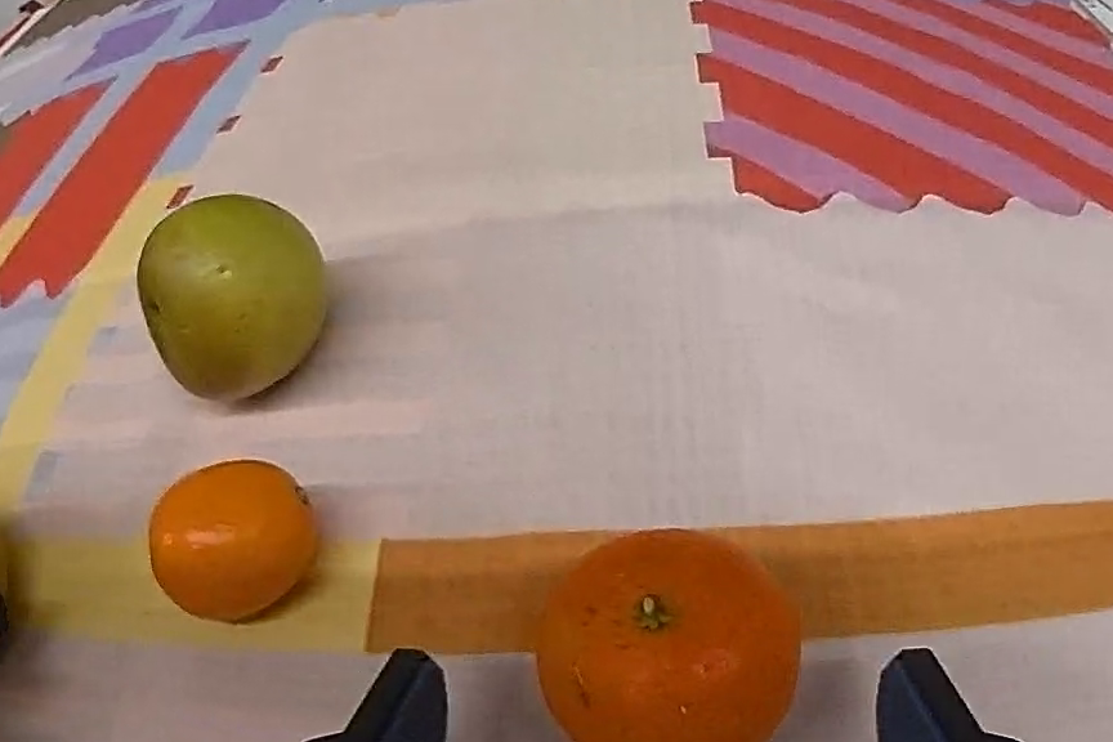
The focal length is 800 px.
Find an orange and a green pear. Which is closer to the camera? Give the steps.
Orange: pixel (666, 643), depth ≈ 10.9 cm
Green pear: pixel (231, 277), depth ≈ 15.0 cm
Depths: 10.9 < 15.0
Closer to the camera: orange
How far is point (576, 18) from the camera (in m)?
0.30
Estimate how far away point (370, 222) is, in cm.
21.8
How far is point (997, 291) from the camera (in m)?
0.19
